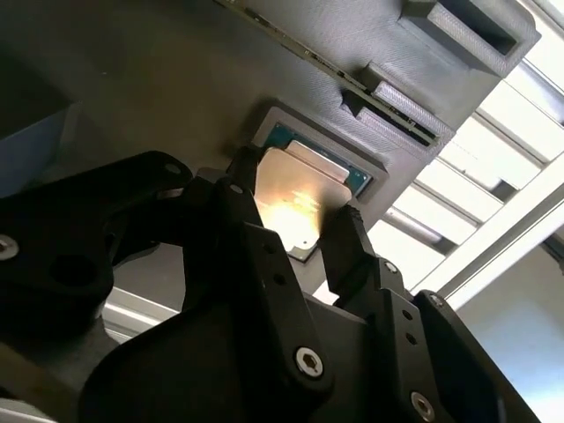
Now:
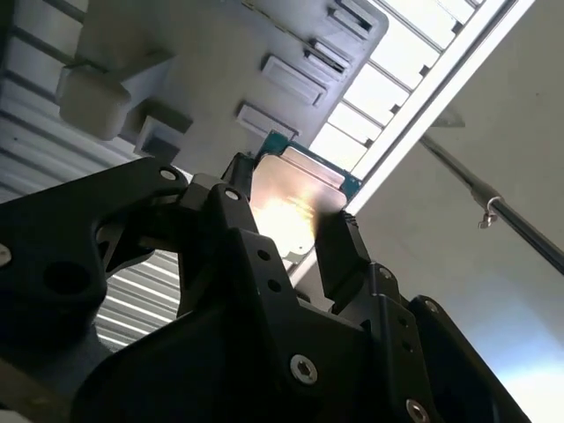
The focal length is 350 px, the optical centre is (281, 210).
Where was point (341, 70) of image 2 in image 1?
[429, 140]
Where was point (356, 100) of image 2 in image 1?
[436, 180]
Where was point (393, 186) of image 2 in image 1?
hidden
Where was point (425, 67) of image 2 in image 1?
out of view
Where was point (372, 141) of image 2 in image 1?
[454, 245]
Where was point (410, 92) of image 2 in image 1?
[540, 165]
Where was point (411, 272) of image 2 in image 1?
hidden
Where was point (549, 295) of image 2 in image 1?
out of view
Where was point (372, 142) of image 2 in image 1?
[454, 246]
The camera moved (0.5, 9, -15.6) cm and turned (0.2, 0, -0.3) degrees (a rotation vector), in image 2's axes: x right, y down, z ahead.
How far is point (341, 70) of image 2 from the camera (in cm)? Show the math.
Same point in image 1: (429, 140)
Lens distortion: small
Corrected for the turn = (429, 140) rotated by (-0.2, 0, 0.3) degrees = (429, 142)
Disparity in x = 429 - 341 = 88 px
Pixels from centre = 429 - 281 = 148 px
Depth = (focal length * move right - pixels from centre * move ahead) / disparity = (350 * 0.5 - 148 * (-15.6)) / 88 = (175 - (-2308.8)) / 88 = 2483.8 / 88 = 28.2 cm
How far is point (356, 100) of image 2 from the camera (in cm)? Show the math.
Same point in image 1: (436, 180)
Lens distortion: small
Corrected for the turn = (436, 180) rotated by (-0.2, 0, 0.3) degrees = (436, 182)
Disparity in y = 182 - 100 = 82 px
Pixels from centre = 182 - 210 = -28 px
Depth = (focal length * move down - pixels from centre * move ahead) / disparity = (350 * 9 - (-28) * (-15.6)) / 82 = (3150 - 436.8) / 82 = 2713.2 / 82 = 33.1 cm
